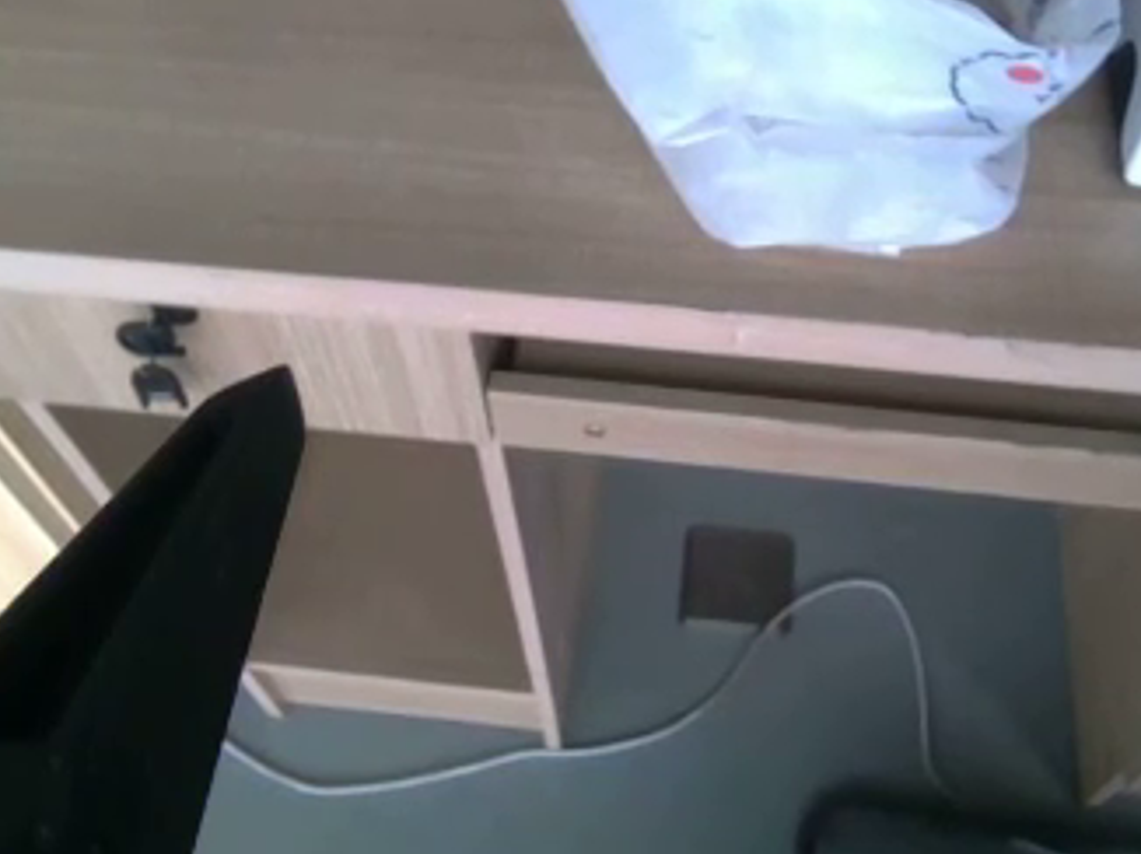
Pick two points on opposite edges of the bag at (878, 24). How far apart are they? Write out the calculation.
True span ≈ 23.0 cm
Opposite edges: (575, 24), (1118, 24)
Span in the image = 1118 - 575 = 543 px
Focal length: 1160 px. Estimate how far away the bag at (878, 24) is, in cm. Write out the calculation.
Depth = focal length × true span / span in the image = 1160 × 23.0 / 543 = 49.1 cm
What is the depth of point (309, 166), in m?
0.536
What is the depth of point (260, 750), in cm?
110.9
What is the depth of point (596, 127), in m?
0.553
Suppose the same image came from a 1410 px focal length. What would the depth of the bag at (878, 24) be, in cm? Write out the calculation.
Depth = focal length × true span / span in the image = 1410 × 23.0 / 543 = 59.7 cm
